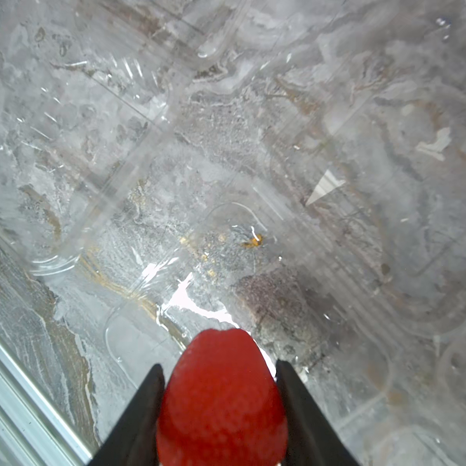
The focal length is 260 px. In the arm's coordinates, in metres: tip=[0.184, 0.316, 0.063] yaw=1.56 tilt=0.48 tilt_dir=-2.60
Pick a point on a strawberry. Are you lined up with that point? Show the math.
Strawberry: pixel (220, 421)
Where the gripper would land: (224, 378)
Gap right in the image ≈ 0.007 m
Gap up in the image ≈ 0.006 m, after correcting for the viewing angle (in raw pixels, the point is below the landing spot)
Image right, in the arm's axes = (cos(yaw), sin(yaw)) = (cos(1.56), sin(1.56)) = (0.011, 1.000)
Image up, in the arm's axes = (-sin(yaw), cos(yaw)) = (-1.000, 0.011)
Move = gap right × image right + gap up × image up = 0.007 × (0.011, 1.000) + 0.006 × (-1.000, 0.011) = (-0.006, 0.007) m
Goal = tip + move = (0.184, 0.316) + (-0.006, 0.007) = (0.178, 0.323) m
Length of the move = √((-0.006)² + 0.007²) = 0.009 m
Lined up (within 0.02 m)? 0.009 < 0.02, so yes
